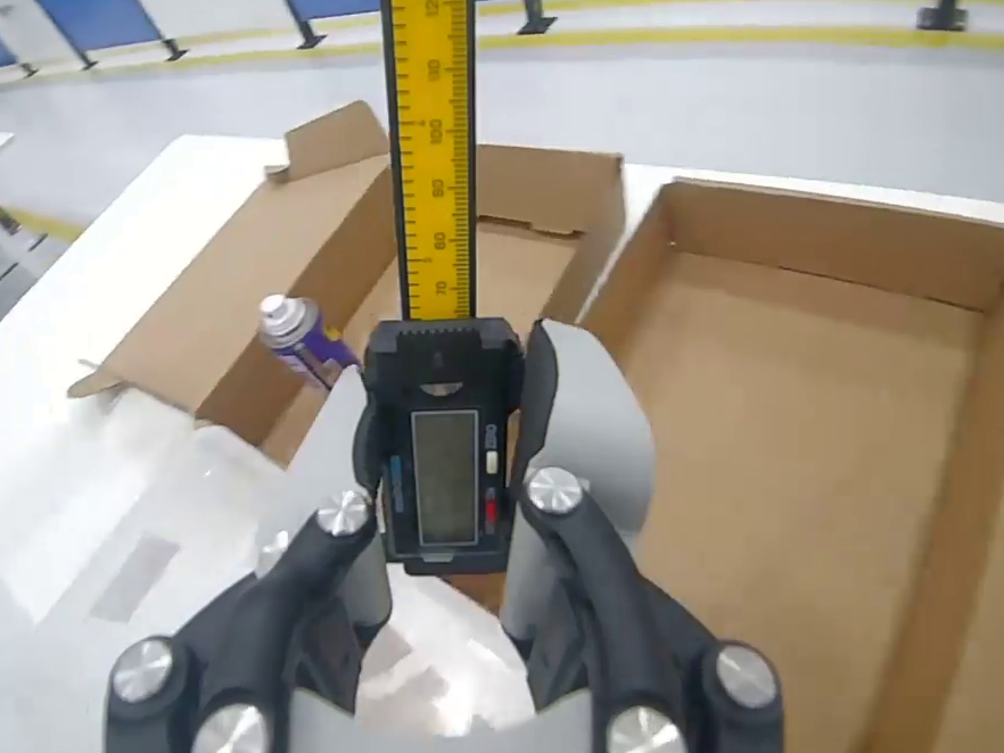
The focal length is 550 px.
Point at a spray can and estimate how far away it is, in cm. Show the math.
Pixel: (293, 328)
Edge pixels: (278, 357), (322, 323)
Size in pixels = sqrt((322 - 278)^2 + (357 - 323)^2) = 56 px
Real size: about 3.9 cm
Depth = focal length * real size / size in pixels = 550 * 3.9 / 56 = 38.3 cm
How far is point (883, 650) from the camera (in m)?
0.255
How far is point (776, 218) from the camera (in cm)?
35.7
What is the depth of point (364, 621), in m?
0.091
